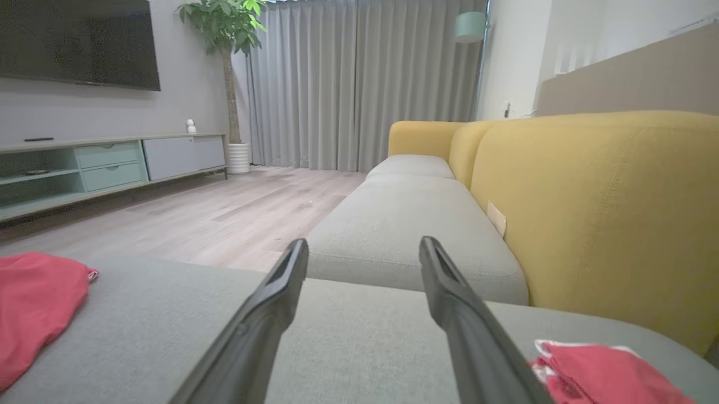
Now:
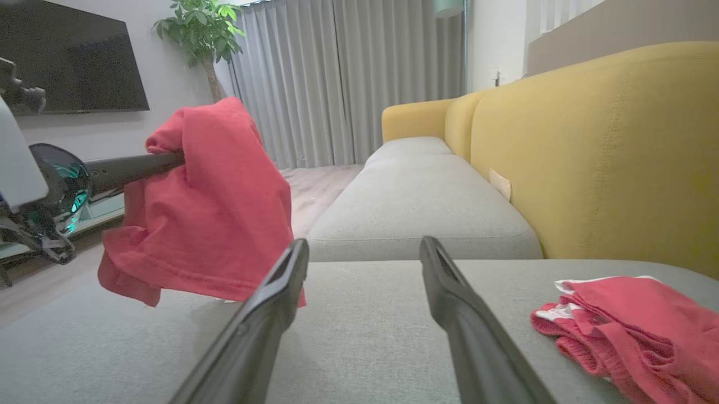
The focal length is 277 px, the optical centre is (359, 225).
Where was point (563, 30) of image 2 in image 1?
[576, 75]
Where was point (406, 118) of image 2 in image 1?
[413, 135]
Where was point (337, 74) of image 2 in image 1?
[352, 82]
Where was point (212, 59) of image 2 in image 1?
[230, 49]
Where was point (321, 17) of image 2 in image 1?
[344, 24]
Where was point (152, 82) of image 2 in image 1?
[167, 63]
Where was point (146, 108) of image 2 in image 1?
[157, 88]
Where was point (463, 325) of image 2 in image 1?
on the gripper
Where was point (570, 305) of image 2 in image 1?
[546, 369]
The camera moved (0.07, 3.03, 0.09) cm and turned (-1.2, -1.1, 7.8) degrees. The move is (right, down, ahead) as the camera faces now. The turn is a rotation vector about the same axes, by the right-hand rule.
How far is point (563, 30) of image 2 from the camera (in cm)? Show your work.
Match in image 1: (576, 75)
Lens distortion: too large to triangulate
Depth: about 110.3 cm
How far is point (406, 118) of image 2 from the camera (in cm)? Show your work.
Match in image 1: (413, 135)
Lens distortion: small
Corrected for the turn = (413, 135) rotated by (1.2, 1.1, -7.8) degrees = (406, 121)
Shift in y = 121 - 118 = 3 px, too small to triangulate
Depth: about 270.9 cm
